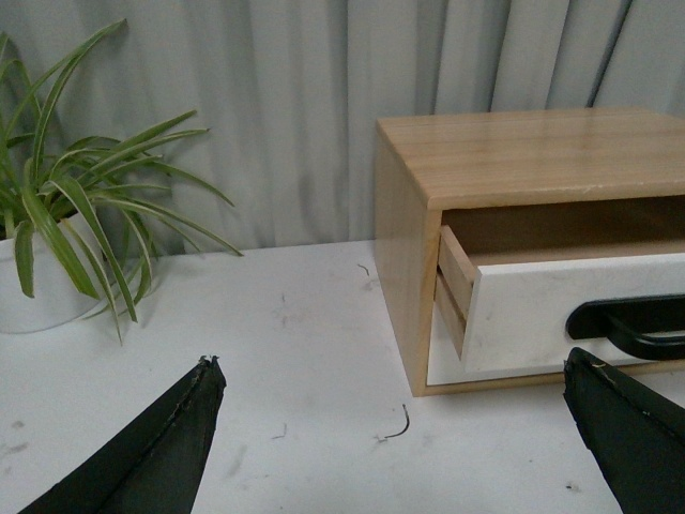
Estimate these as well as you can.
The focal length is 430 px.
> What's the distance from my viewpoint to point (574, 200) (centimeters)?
31.2
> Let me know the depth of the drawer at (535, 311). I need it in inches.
10.2
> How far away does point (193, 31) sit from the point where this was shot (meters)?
0.501
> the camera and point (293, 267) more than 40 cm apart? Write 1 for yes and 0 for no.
1
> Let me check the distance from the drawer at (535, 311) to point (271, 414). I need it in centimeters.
26.1
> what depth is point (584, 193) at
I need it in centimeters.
30.9
